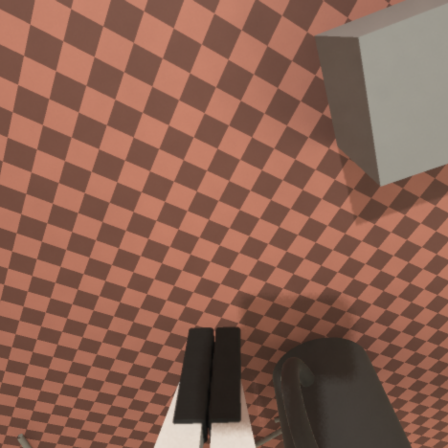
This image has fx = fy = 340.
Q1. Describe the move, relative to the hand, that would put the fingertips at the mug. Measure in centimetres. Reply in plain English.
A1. Relative to the gripper's fingertips, the mug is positioned 6.2 centimeters to the right, 8.8 centimeters down and 3.3 centimeters forward.

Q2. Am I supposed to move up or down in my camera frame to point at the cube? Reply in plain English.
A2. Seen from the hand camera, aiming at the cube calls for a shift up.

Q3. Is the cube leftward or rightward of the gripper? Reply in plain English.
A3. Measured against the claw, the cube lies right.

